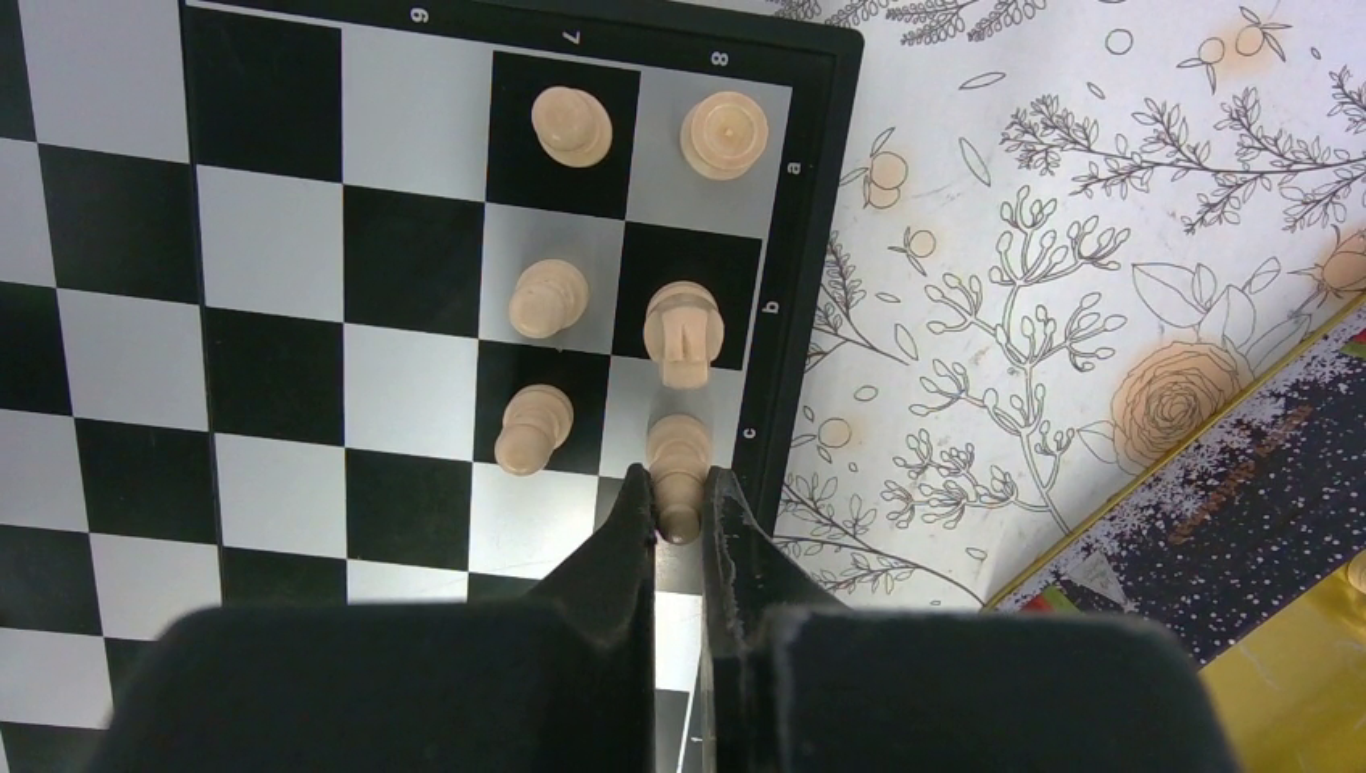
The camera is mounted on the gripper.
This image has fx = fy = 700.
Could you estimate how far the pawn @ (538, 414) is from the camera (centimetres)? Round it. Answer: 16 centimetres
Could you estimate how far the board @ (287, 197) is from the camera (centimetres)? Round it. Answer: 15 centimetres
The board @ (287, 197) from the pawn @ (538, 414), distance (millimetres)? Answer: 74 millimetres
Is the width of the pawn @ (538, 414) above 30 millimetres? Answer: No
